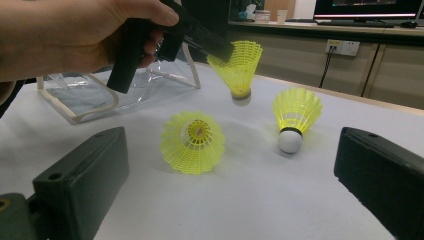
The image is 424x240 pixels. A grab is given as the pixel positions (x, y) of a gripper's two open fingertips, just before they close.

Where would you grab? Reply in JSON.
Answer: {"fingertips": [[150, 143], [233, 140]]}

